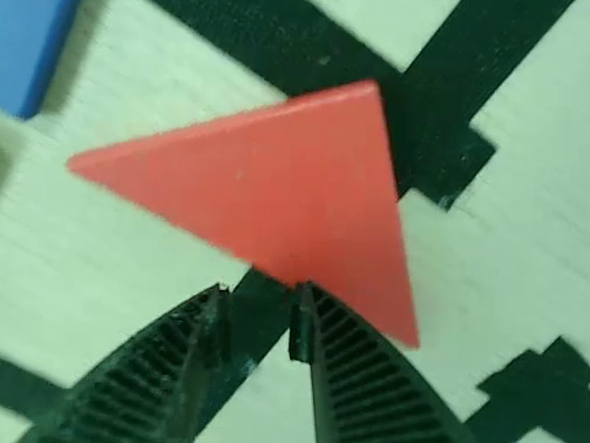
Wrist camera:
Give me the range from the camera to the red triangle located at (x=283, y=192).
[A] 58 millimetres [B] 28 millimetres [C] 13 millimetres [D] 122 millimetres
Answer:
D
Depth order question: does the spot at (x=239, y=72) come after the spot at (x=11, y=381) going away from the camera?
[A] No [B] Yes
Answer:
A
Camera-to-spot at (x=212, y=256) range?
[A] 90 millimetres [B] 133 millimetres
Answer:
B
Work out how far the spot at (x=216, y=215) is from the camera's viewpoint.
[A] 174 millimetres [B] 124 millimetres [C] 89 millimetres [D] 63 millimetres
Answer:
B
How far from the camera would you say the spot at (x=173, y=235) is?
[A] 131 millimetres [B] 240 millimetres [C] 71 millimetres
Answer:
A
i need the depth for the spot at (x=143, y=61)
[A] 67 millimetres [B] 114 millimetres [C] 39 millimetres [D] 23 millimetres
Answer:
B
